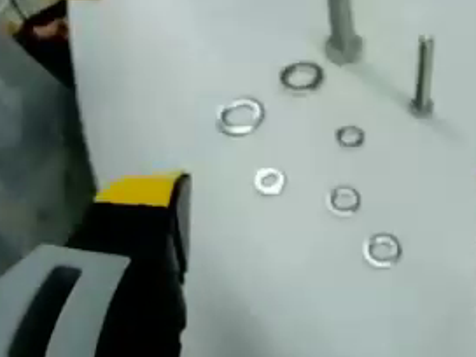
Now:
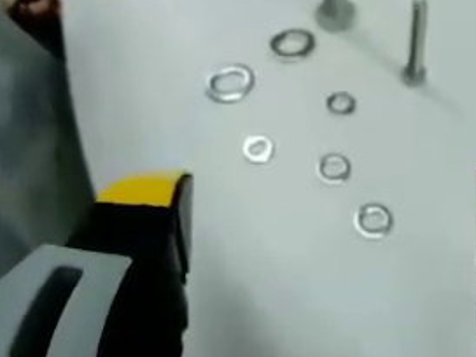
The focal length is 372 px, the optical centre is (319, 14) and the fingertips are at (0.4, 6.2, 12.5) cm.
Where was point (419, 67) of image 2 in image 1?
[426, 100]
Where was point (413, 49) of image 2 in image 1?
[420, 84]
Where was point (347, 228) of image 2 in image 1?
[356, 257]
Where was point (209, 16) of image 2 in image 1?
[217, 48]
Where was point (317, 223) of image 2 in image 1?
[327, 253]
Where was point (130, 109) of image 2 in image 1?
[141, 138]
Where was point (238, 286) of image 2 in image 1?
[240, 298]
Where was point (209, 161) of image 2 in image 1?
[219, 192]
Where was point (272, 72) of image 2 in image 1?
[281, 105]
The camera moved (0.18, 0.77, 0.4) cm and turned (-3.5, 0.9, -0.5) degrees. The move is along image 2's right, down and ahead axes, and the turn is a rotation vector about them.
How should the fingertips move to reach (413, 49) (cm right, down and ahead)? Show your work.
In image 1: (420, 84)
Lens distortion: too large to triangulate
Estimated depth ≈ 22.0 cm
Right of the camera = (x − centre x) × depth / focal length = (413 − 319) × 22.0 / 372 = 5.6 cm
Down from the camera = (y − centre y) × depth / focal length = (49 − 14) × 22.0 / 372 = 2.1 cm
From the fingertips = (right, down, depth) − fingertips = (5.6, 2.1, 22.0) − (0.4, 6.2, 12.5) = (5.2, -4.1, 9.5) cm
Between the fingers? no
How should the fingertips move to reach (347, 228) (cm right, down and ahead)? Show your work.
In image 1: (356, 257)
Lens distortion: too large to triangulate
Estimated depth ≈ 15.7 cm
Right of the camera ≈ 1.4 cm
Down from the camera ≈ 10.3 cm
From the fingertips = (right, down, depth) − fingertips = (1.4, 10.3, 15.7) − (0.4, 6.2, 12.5) = (1.0, 4.1, 3.2) cm
Between the fingers? no
